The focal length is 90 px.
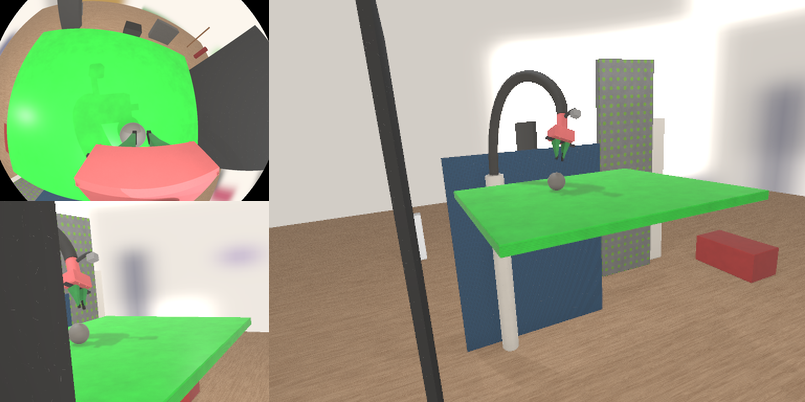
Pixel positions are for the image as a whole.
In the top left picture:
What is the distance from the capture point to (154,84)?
1.066 feet

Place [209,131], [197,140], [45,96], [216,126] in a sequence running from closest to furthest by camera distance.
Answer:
1. [45,96]
2. [197,140]
3. [216,126]
4. [209,131]

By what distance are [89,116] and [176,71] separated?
0.41 metres

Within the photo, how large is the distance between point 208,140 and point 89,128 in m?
0.63

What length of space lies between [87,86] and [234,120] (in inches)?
26.66

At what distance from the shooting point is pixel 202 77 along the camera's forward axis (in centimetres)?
50.1

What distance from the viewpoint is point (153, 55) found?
369mm

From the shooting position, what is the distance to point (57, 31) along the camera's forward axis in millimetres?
240

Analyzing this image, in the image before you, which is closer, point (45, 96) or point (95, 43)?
point (45, 96)

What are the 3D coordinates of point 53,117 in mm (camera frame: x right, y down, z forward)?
(-231, 50, 186)

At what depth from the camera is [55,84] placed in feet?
0.68

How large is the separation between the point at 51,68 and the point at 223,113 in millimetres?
818

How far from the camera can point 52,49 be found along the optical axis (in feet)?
0.72

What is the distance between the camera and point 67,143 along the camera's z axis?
0.603ft

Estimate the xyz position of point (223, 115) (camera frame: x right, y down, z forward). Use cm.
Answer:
(49.8, 8.3, 33.6)

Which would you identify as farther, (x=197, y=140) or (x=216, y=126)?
(x=216, y=126)

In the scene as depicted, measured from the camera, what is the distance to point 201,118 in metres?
0.49

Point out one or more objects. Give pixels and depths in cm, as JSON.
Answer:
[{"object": "ball", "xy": [128, 131], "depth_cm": 19.4}]
